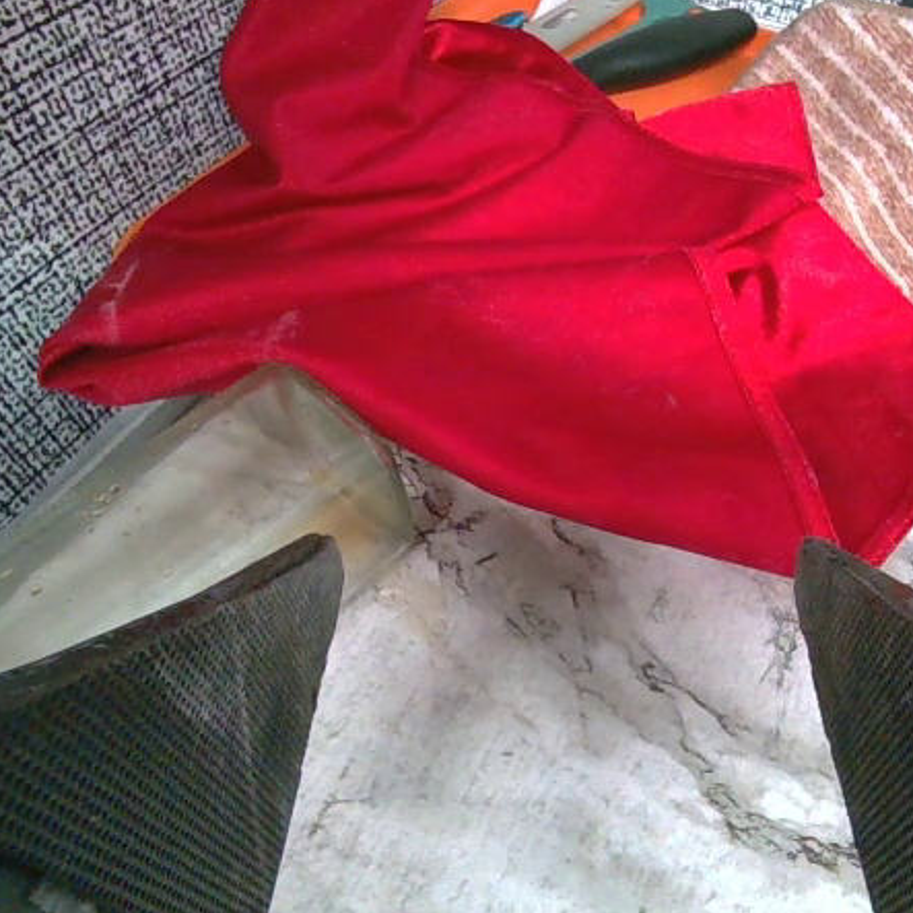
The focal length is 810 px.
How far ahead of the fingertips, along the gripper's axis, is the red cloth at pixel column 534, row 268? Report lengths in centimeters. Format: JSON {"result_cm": 11.5}
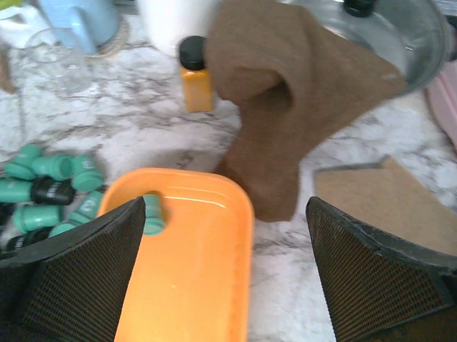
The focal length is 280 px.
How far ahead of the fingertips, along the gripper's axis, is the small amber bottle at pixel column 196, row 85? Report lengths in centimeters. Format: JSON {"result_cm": 23.1}
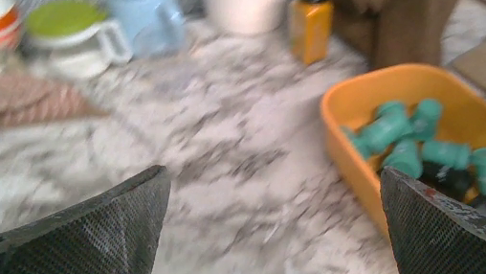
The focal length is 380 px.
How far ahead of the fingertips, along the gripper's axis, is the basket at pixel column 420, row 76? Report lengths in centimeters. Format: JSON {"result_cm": 23.3}
